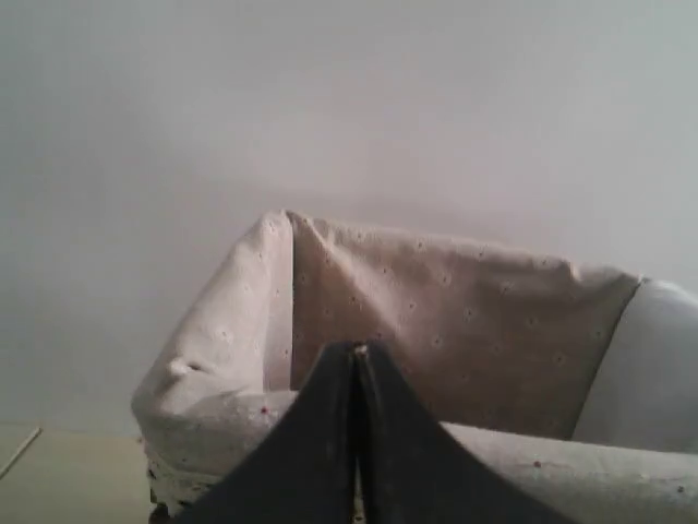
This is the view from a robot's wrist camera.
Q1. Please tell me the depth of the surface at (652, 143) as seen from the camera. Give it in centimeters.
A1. 50.0 centimetres

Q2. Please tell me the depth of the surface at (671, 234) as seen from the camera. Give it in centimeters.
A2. 53.2 centimetres

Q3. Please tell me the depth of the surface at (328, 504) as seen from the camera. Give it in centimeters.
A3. 6.1 centimetres

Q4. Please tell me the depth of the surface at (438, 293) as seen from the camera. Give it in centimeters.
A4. 39.4 centimetres

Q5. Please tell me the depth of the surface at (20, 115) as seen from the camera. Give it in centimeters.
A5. 50.8 centimetres

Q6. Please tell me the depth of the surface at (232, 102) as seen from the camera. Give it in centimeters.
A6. 49.6 centimetres

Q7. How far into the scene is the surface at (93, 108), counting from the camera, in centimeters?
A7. 50.3 centimetres

